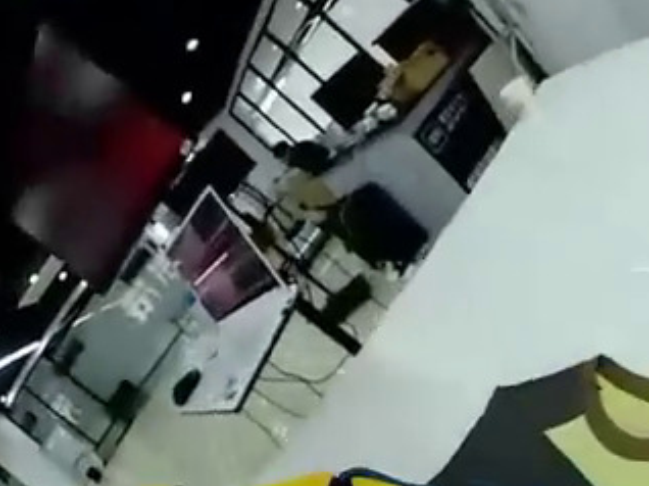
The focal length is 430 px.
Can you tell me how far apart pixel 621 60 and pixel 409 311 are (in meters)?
0.670

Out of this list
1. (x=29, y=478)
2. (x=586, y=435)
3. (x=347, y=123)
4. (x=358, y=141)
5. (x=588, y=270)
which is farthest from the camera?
(x=29, y=478)

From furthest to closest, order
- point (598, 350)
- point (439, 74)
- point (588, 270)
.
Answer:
point (439, 74) → point (588, 270) → point (598, 350)

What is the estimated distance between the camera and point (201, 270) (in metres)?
0.942

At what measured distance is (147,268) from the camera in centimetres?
539.6

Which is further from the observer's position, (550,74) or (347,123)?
(347,123)

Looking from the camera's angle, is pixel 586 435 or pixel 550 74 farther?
pixel 550 74

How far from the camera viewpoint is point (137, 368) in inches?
208.54

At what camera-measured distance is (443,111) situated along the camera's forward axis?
2194 mm

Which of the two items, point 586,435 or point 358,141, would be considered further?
point 358,141

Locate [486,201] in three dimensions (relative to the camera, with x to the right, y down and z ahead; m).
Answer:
(0.293, -0.079, 0.743)

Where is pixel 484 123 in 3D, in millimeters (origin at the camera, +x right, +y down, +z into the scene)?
(898, -689, 2263)

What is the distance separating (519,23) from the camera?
2126 millimetres

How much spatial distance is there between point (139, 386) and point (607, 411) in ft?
19.561

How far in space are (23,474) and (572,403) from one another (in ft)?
23.145

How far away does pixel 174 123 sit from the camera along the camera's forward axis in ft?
1.994

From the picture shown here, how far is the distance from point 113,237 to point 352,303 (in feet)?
7.981

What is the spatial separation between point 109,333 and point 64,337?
67.9 cm

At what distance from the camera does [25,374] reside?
4.803m

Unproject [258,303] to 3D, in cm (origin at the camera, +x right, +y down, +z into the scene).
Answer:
(-13.4, 12.1, 86.2)

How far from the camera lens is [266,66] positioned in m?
5.248

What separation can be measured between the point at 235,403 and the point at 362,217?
213.1cm

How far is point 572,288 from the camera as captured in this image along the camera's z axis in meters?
0.421
